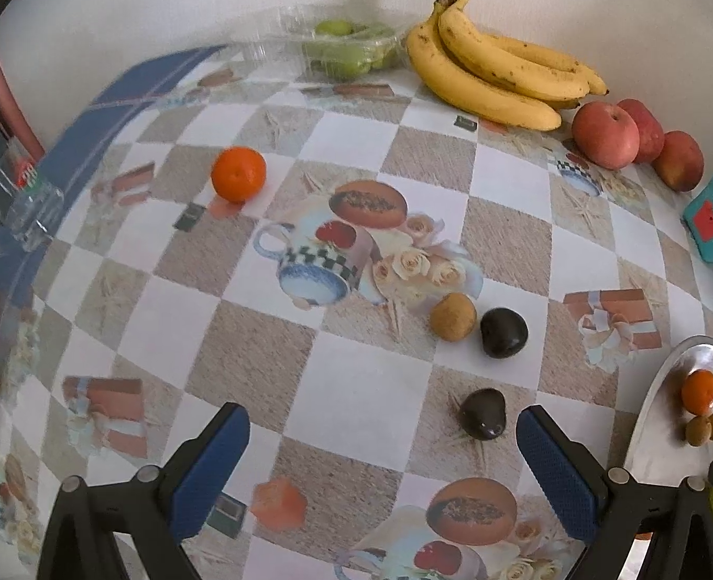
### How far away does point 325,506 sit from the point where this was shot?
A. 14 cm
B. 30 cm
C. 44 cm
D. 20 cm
A

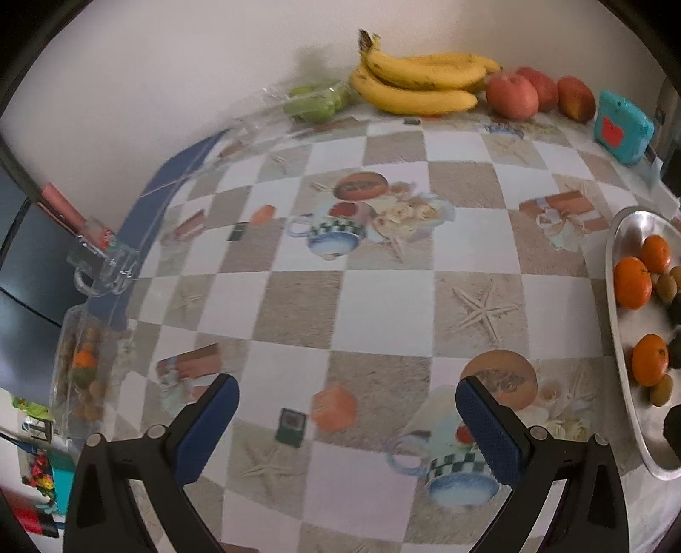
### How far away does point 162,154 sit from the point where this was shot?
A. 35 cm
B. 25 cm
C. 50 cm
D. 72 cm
C

